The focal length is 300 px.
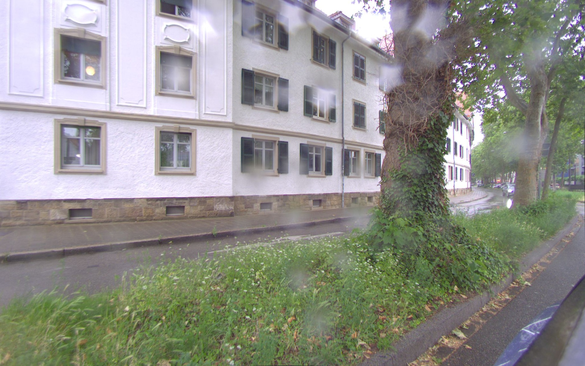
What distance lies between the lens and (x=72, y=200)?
1045cm

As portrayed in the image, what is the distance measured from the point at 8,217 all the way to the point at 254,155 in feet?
29.0

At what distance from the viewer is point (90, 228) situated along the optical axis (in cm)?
941

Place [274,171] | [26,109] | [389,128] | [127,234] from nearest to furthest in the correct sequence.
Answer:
1. [389,128]
2. [127,234]
3. [26,109]
4. [274,171]

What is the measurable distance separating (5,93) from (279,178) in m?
10.3

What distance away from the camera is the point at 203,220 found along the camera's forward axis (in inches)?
460

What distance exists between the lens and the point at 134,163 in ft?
37.2

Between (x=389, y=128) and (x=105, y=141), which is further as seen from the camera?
(x=105, y=141)

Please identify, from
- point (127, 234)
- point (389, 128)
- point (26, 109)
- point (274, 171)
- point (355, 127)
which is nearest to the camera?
point (389, 128)

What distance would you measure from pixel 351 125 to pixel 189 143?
10.1 m

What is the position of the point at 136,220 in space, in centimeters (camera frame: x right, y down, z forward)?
(-565, 145, 1126)

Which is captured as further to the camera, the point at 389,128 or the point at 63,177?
the point at 63,177

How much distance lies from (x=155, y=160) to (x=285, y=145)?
232 inches

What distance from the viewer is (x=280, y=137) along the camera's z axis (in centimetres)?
1459

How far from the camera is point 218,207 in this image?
12.5 meters

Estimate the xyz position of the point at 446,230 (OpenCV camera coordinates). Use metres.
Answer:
(4.02, 1.26, 7.70)

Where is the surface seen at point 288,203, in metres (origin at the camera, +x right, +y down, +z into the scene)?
(-0.02, 1.12, 14.79)

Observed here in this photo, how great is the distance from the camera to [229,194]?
12778 millimetres

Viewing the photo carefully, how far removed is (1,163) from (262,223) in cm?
865

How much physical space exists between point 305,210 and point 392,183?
1065cm

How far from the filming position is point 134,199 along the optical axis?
11.2 meters

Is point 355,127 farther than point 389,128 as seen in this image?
Yes

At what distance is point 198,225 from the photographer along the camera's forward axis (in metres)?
10.3
